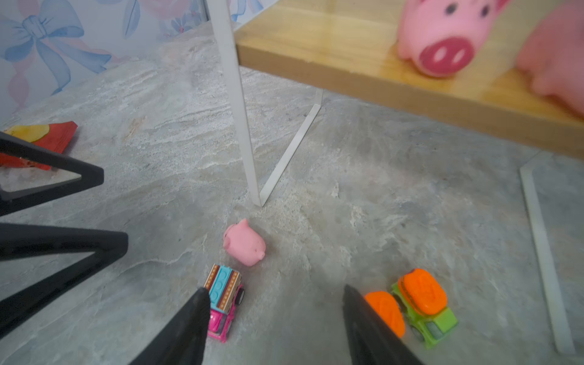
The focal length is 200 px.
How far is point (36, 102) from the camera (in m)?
0.364
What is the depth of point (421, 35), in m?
0.082
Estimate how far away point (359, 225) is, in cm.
22.8
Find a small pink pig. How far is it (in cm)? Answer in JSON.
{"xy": [244, 245], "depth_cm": 19.1}
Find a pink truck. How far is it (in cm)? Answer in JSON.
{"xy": [224, 285], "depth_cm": 16.5}
